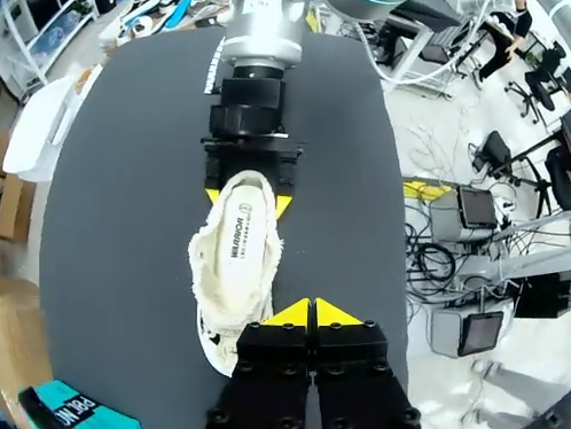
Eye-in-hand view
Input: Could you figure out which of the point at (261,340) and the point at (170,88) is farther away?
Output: It's the point at (170,88).
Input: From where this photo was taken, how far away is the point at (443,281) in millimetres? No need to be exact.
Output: Looks like 939 mm.
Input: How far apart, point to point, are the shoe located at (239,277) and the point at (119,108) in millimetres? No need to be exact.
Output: Around 415 mm, point to point.
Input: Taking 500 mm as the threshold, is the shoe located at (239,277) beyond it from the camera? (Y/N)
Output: N
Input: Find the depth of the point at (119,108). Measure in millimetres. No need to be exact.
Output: Approximately 374 mm.
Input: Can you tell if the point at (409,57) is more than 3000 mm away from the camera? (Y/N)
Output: N
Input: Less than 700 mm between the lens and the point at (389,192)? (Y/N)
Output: Y
